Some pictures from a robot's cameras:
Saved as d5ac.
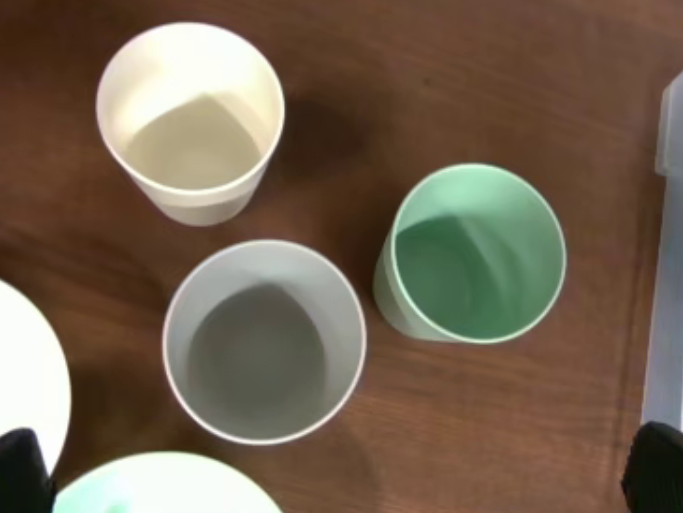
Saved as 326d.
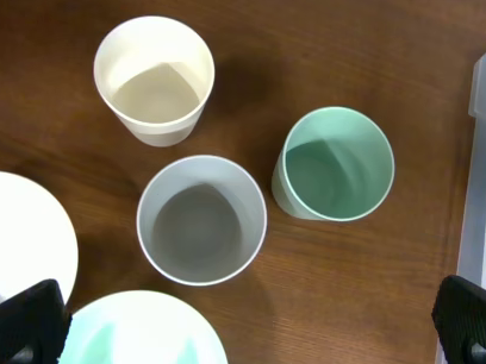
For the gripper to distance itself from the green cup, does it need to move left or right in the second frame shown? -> Left
